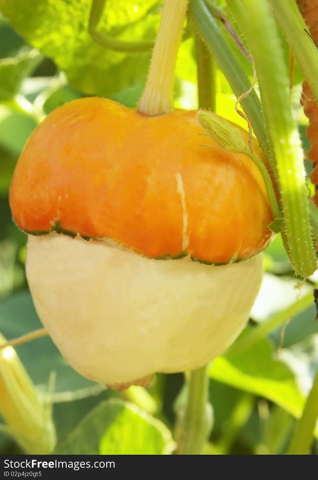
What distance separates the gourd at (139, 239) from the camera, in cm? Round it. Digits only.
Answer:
44
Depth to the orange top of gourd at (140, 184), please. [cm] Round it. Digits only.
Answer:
44
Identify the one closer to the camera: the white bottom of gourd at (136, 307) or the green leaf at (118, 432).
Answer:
white bottom of gourd
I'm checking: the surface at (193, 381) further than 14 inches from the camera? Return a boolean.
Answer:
true
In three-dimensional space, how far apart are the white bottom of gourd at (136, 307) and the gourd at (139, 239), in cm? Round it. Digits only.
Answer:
4
